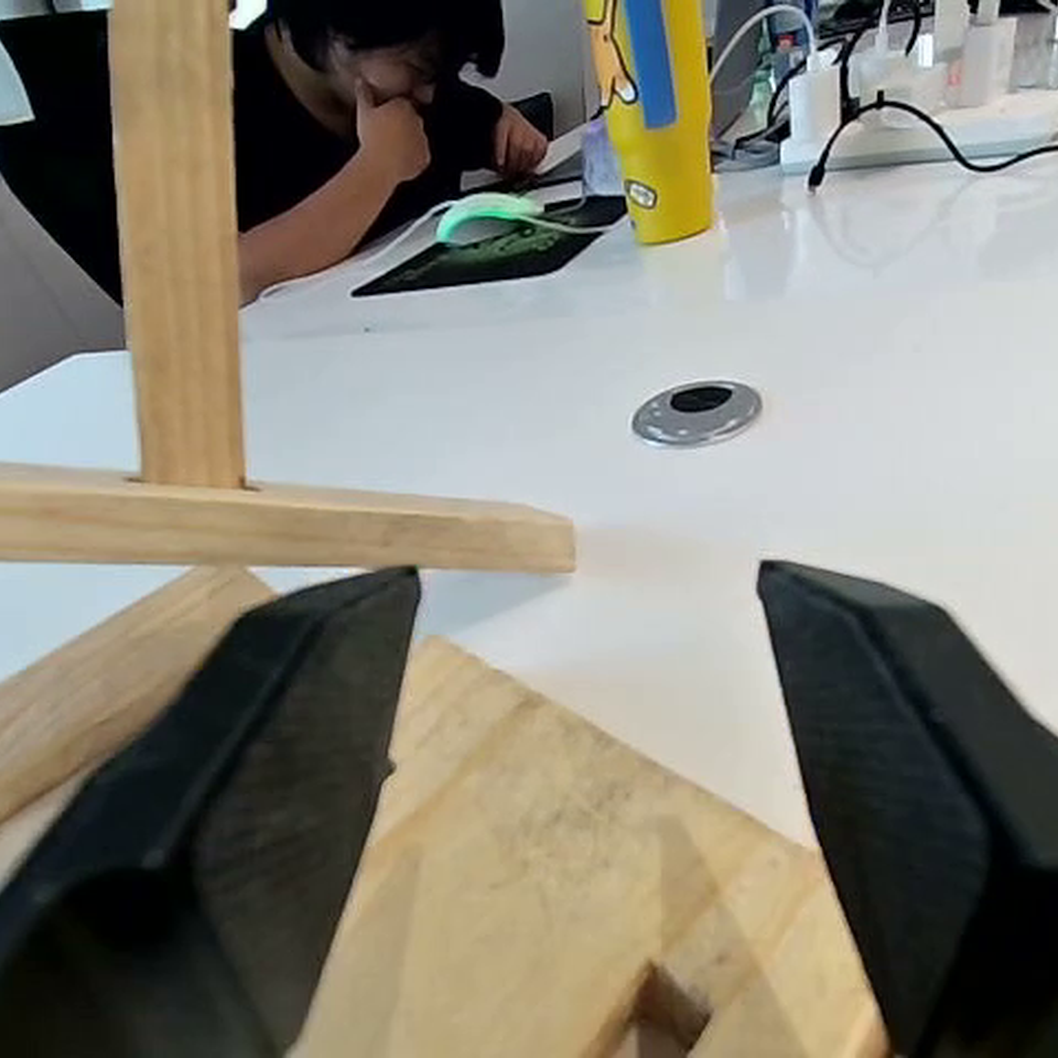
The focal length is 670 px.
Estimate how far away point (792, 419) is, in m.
0.278
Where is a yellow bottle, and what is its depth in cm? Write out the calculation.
Pixel: (651, 54)
Opposite edges: (609, 123), (710, 112)
Apparent size = √((710 - 609)² + (123 - 112)²) = 102 px
True size ≈ 7.6 cm
Depth = focal length · true size / apparent size = 670 · 7.6 / 102 = 49.9 cm
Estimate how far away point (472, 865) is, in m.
0.131
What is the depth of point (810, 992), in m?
0.102
